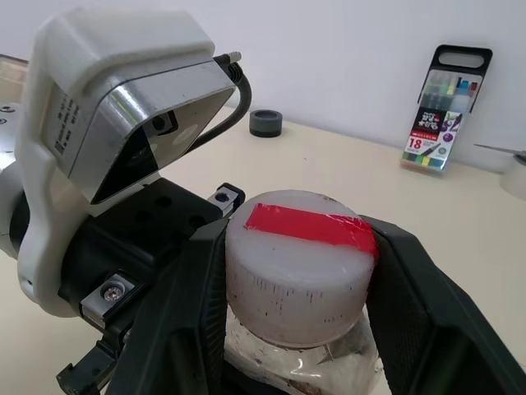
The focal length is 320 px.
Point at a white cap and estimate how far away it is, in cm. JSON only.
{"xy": [298, 280], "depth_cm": 7.1}
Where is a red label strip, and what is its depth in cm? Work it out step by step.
Pixel: (325, 228)
Edge pixels: (253, 212), (374, 239)
Apparent span = √((374 − 253)² + (239 − 212)²) = 124 px
True span ≈ 3.2 cm
Depth = focal length × true span / apparent span = 320 × 3.2 / 124 = 8.3 cm
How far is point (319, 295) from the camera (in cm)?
7.1
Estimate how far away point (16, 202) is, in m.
0.126
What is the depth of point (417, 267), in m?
0.070
